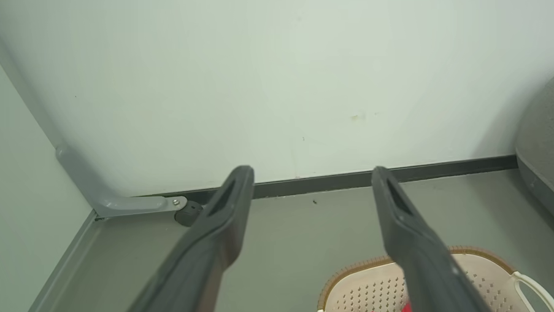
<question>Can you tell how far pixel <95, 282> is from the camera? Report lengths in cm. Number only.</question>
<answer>63.4</answer>
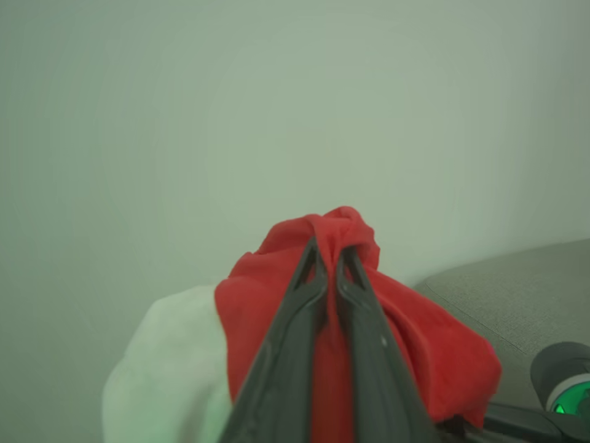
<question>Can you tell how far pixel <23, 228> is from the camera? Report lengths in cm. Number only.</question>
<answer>41.3</answer>
